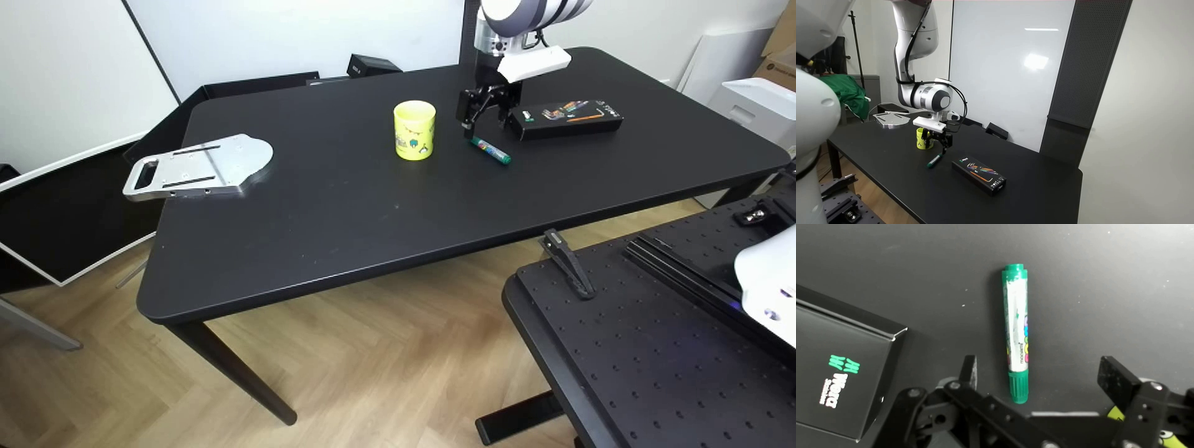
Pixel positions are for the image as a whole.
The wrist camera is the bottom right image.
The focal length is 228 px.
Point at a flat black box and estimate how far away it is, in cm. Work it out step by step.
Position in the image: (843, 398)
Opposite edges: (814, 429), (852, 306)
Size in the image = √((852 − 814)² + (429 − 306)²) = 129 px
Actual size ≈ 10.0 cm
Distance from the camera = focal length × actual size / size in the image = 228 × 10.0 / 129 = 17.7 cm
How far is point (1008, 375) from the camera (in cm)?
21.2
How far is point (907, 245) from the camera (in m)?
0.177
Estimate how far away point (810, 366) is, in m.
0.164
